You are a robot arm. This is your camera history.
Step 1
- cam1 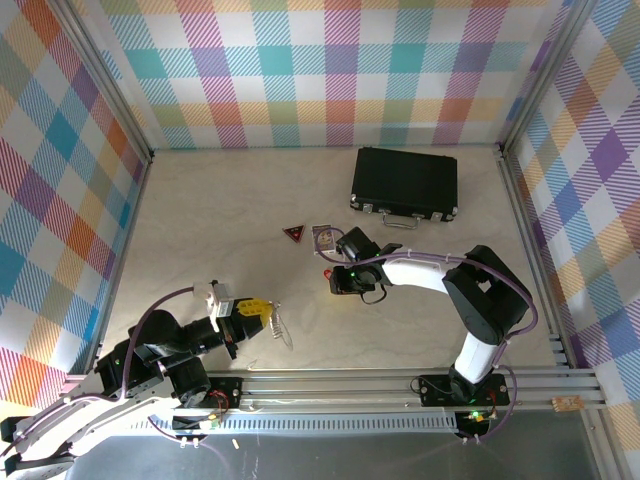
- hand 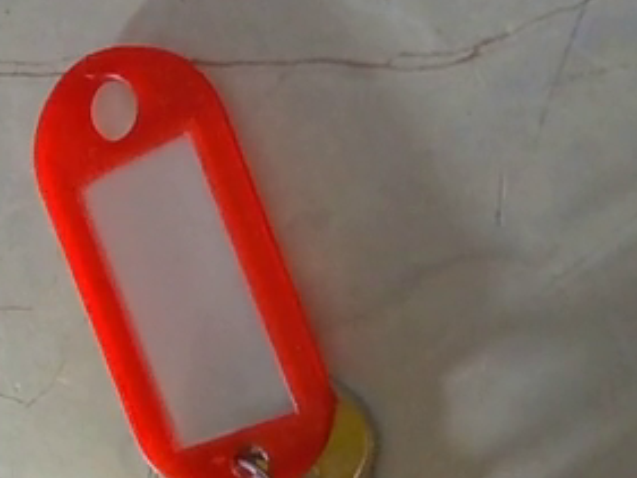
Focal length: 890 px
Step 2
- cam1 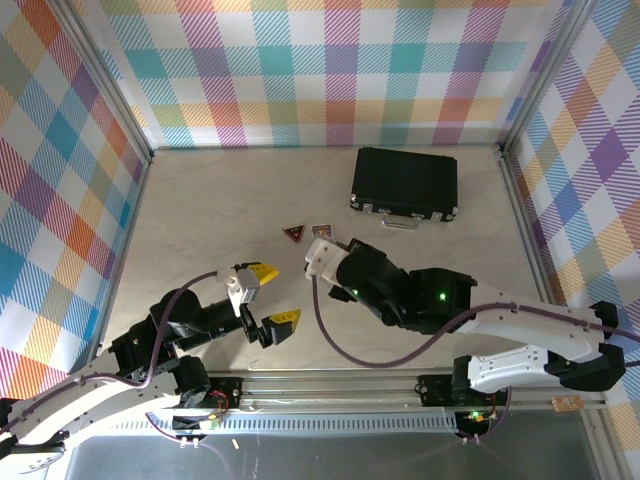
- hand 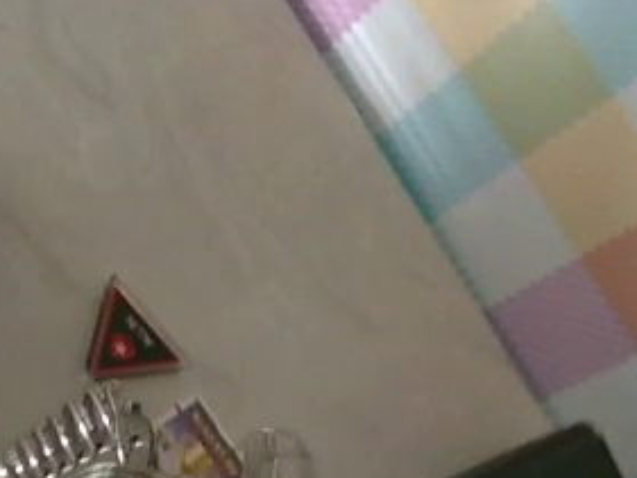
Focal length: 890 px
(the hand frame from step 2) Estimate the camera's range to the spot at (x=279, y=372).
21.8 inches.
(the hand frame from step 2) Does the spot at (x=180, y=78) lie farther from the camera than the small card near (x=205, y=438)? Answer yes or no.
Yes.
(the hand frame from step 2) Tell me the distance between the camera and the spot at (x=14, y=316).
17.9 inches.
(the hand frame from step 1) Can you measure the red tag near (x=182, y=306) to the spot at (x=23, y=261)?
0.8 inches.
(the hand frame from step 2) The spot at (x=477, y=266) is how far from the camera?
29.7 inches.
